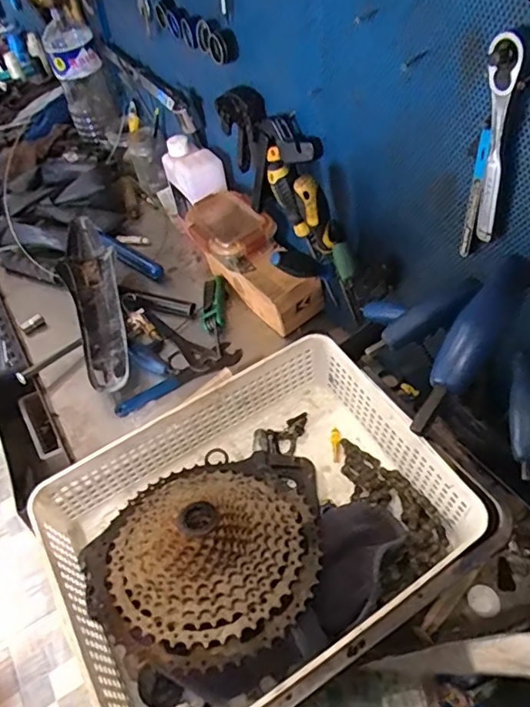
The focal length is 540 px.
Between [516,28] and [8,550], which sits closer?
[516,28]

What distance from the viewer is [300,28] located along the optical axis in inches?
22.50

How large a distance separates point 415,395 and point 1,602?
128.2cm

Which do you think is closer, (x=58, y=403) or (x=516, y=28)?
(x=516, y=28)

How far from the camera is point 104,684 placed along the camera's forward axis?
0.421m

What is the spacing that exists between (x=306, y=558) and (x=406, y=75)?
1.430ft

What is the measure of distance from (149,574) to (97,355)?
42.1cm

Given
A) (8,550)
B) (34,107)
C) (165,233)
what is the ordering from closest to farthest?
(165,233) → (34,107) → (8,550)

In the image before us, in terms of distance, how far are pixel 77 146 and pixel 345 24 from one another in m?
0.836

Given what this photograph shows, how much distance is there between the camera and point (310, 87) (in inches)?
23.93

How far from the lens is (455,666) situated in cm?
44.3

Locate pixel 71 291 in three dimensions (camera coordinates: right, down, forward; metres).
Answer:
(-0.319, -0.103, 0.883)

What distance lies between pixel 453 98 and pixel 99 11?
0.871 meters

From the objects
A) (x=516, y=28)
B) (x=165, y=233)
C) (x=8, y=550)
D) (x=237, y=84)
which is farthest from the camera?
(x=8, y=550)

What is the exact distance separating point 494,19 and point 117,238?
30.30 inches

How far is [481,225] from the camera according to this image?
487 millimetres

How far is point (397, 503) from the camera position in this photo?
54.0cm

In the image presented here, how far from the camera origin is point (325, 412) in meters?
0.609

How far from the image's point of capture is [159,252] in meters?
0.998

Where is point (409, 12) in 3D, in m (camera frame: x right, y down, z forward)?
(0.123, -0.289, 0.452)

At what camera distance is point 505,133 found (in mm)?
428

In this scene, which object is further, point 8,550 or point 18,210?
point 8,550

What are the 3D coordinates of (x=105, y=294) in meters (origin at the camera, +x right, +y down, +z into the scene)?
(-0.262, -0.098, 0.882)
